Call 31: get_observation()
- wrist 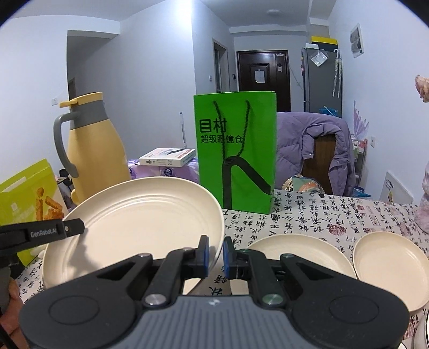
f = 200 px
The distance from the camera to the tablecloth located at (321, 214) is 44.5 centimetres.
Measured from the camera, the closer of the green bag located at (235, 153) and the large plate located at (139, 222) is the large plate.
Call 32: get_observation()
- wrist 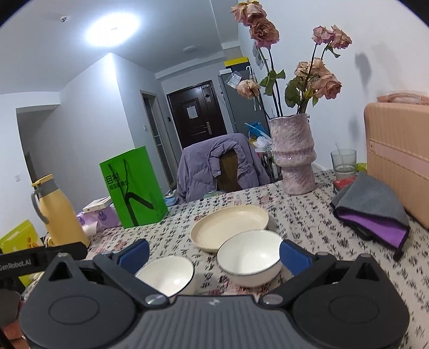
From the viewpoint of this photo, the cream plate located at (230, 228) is 53.9 centimetres away.
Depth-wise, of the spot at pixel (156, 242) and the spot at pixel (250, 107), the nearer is the spot at pixel (156, 242).
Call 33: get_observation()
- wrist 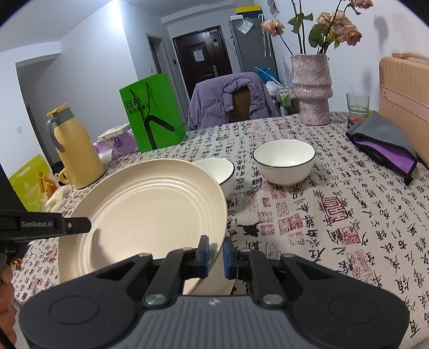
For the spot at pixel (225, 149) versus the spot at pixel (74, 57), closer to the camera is the spot at pixel (225, 149).
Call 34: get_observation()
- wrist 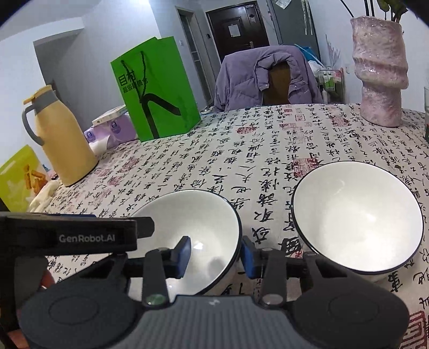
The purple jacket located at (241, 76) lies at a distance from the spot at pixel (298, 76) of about 31.9 centimetres.
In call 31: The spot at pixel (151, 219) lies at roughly 21.1 centimetres from the camera.
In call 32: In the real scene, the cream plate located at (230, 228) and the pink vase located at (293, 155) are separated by 28.3 centimetres, point to point.
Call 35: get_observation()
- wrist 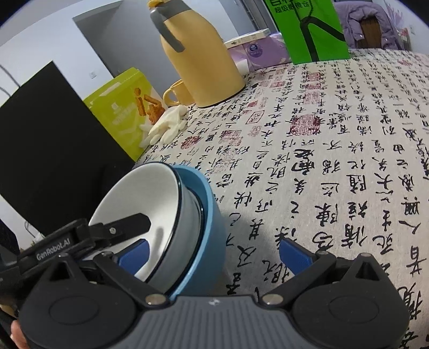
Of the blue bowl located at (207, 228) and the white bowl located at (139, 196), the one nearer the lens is the blue bowl.
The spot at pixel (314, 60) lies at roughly 41.7 centimetres from the camera.
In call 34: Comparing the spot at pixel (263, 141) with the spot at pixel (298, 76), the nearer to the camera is the spot at pixel (263, 141).
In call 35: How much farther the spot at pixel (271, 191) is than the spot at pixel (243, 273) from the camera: 4.6 centimetres.
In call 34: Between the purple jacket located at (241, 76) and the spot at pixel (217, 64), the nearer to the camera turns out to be the purple jacket located at (241, 76).
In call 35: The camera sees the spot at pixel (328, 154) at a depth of 20.2 centimetres.
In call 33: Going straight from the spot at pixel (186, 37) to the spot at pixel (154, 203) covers 529.5 centimetres.
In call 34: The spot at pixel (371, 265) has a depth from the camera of 13.2 centimetres.
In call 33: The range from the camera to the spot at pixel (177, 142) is 73.0 centimetres.
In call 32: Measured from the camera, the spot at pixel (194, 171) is 136.1 centimetres away.
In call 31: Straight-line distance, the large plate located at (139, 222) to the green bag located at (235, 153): 28.7 centimetres.
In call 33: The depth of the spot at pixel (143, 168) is 23.6 centimetres.
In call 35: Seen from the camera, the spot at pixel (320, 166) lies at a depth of 19.7 centimetres.
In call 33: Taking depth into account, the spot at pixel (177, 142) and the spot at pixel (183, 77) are 467.2 centimetres apart.
